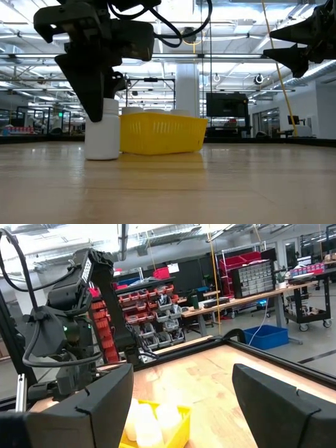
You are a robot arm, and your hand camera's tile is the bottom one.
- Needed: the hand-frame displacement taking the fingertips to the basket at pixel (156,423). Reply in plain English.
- Move the gripper 0.8 inches to the left, 6.9 inches down and 5.7 inches forward.
